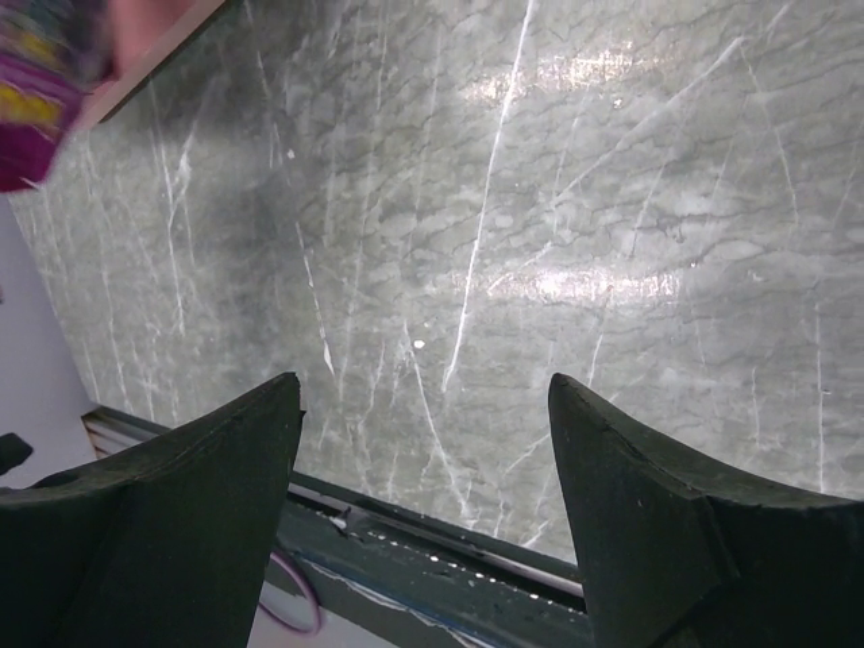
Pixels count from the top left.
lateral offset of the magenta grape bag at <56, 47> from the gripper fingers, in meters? left 0.152
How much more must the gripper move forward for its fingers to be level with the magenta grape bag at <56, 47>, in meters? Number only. 0.138
